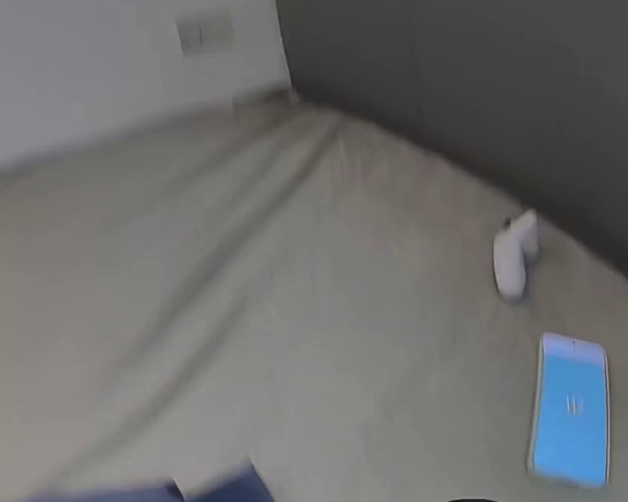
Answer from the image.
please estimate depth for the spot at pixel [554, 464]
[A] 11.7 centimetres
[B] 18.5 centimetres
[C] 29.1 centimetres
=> C
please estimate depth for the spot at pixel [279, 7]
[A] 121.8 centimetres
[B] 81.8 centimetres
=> A
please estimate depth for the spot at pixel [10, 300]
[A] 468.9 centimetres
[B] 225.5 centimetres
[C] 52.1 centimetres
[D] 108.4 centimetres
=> C
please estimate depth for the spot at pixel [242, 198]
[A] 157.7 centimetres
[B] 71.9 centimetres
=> B
